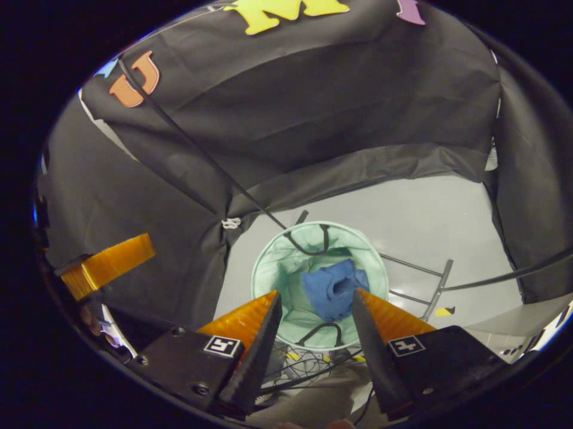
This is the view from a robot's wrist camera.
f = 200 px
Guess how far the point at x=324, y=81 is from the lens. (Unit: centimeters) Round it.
49 centimeters
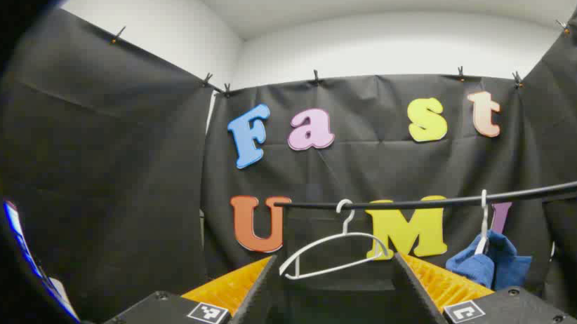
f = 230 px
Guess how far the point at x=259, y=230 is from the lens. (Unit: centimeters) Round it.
84 centimeters
